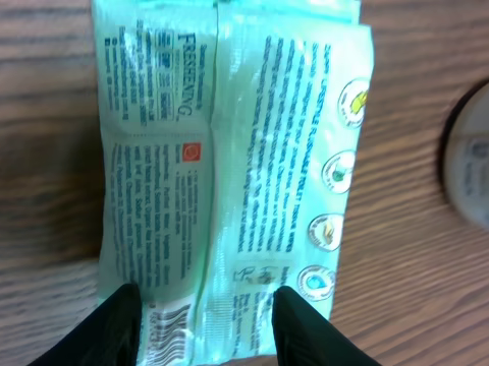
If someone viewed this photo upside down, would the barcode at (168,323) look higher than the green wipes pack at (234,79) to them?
yes

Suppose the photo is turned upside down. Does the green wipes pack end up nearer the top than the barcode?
no

